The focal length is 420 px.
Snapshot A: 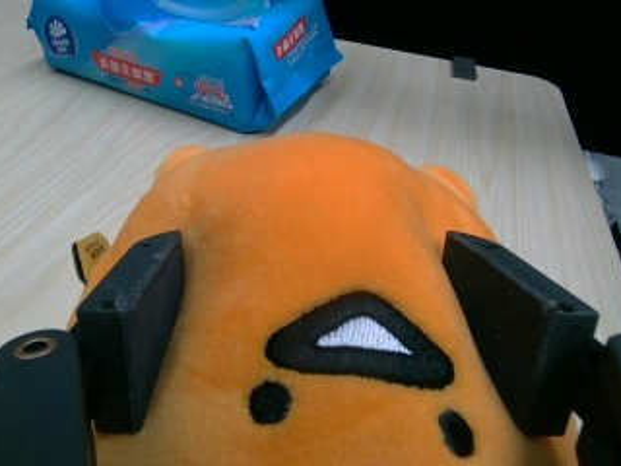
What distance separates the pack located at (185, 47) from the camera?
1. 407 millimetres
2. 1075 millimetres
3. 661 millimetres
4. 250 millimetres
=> 4
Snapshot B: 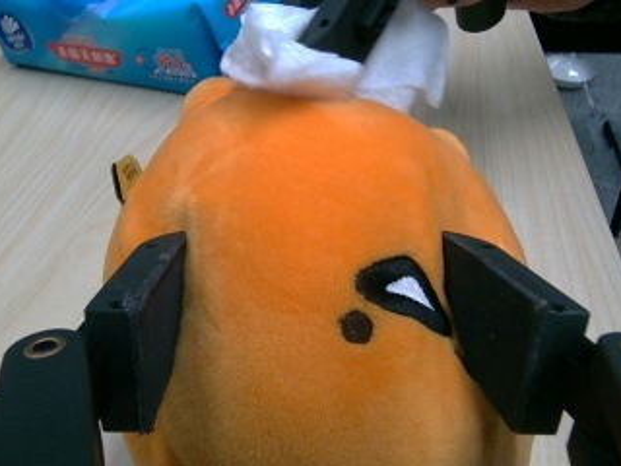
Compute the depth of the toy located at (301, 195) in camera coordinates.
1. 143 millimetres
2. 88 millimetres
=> 2
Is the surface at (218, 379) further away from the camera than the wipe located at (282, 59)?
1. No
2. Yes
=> 1
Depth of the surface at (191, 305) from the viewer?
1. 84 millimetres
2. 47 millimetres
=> 1
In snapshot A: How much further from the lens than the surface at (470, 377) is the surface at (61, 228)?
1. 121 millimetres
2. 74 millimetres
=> 1
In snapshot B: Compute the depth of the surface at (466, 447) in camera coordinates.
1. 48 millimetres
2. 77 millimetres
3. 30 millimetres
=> 2
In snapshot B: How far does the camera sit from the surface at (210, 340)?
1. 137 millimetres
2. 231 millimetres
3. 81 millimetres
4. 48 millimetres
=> 3
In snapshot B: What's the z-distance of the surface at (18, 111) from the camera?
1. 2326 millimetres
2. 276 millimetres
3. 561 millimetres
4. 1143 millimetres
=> 2
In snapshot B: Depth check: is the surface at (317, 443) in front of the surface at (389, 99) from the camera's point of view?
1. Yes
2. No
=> 1
